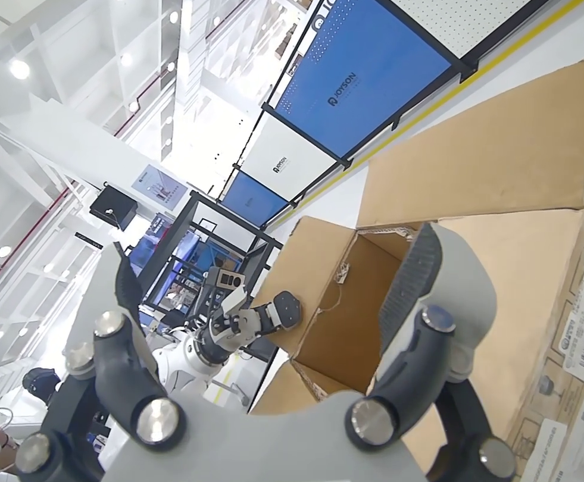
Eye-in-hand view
the box at (531, 268) z-depth: 202 millimetres
depth of the point at (500, 113): 261 millimetres
distance camera to the point at (69, 161): 3068 millimetres
the point at (515, 18) farther than the point at (426, 460) by: 1098 millimetres
